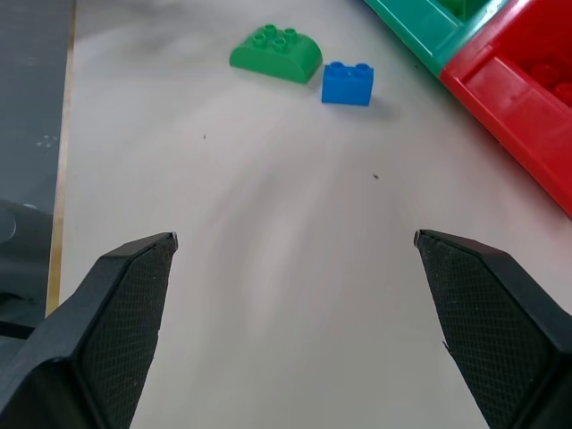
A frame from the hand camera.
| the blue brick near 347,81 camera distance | 224 mm |
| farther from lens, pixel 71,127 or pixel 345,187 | pixel 71,127 |
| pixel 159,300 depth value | 88 mm |
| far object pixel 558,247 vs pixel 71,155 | pixel 71,155 |
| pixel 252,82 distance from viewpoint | 270 mm |
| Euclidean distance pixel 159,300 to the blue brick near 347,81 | 187 mm |
